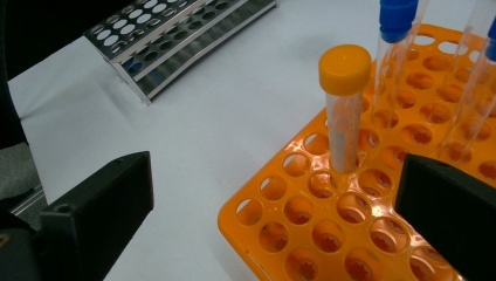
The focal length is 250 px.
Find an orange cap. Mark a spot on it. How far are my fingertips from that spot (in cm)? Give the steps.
Where the fingertips would meet: pixel (267, 160), depth ~ 11.2 cm
Orange cap: pixel (345, 62), depth ~ 10.2 cm
Ahead = object depth - fingertip depth = 10.2 - 11.2 = -1.0 cm
Right of the fingertips ~ 3.1 cm
Down from the fingertips ~ -4.0 cm
Straight-line distance = sqrt(ahead**2 + right**2 + down**2) = sqrt((-1.0)**2 + 3.1**2 + (-4.0)**2) = 5.2 cm
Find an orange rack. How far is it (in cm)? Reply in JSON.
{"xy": [312, 226], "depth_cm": 15.0}
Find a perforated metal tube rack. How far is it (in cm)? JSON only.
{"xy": [133, 36], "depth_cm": 28.6}
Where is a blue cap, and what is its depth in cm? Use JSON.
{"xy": [391, 12], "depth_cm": 11.8}
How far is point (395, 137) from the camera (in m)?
0.17
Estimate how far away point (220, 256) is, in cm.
20.1
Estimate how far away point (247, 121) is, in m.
0.27
